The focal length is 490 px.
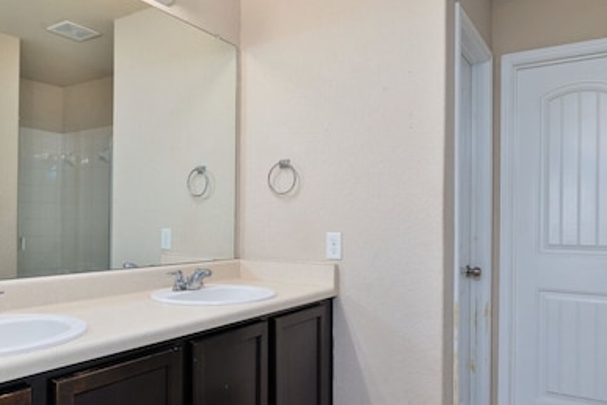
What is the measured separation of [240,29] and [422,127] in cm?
112

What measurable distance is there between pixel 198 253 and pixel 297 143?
69 cm

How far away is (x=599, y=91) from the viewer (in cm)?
251

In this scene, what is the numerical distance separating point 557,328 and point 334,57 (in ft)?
5.91

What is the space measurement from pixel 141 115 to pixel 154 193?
344 millimetres

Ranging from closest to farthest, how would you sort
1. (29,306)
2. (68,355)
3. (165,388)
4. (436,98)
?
1. (68,355)
2. (165,388)
3. (29,306)
4. (436,98)

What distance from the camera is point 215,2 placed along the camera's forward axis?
2344mm

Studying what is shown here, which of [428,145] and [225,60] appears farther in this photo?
[225,60]

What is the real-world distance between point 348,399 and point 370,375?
0.51 feet

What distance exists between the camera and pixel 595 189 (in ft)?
8.16

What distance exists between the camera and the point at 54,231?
175cm

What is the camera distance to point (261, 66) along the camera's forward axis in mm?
2409

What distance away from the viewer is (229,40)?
244cm

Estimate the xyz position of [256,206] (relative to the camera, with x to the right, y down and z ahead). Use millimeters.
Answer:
(-232, 23, 2381)

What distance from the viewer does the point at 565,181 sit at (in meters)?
2.56

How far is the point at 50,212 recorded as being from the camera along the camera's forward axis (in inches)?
68.9

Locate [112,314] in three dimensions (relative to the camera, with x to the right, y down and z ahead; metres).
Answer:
(-0.59, 0.35, 1.48)

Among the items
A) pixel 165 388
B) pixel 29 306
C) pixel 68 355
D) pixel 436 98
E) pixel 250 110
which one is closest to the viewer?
pixel 68 355

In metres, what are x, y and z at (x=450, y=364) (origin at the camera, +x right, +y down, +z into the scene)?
(0.60, 0.66, 1.95)

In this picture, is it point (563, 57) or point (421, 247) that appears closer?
point (421, 247)

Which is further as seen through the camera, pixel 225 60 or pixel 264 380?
pixel 225 60

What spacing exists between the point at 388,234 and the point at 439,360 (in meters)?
0.53

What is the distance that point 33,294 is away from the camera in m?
1.59
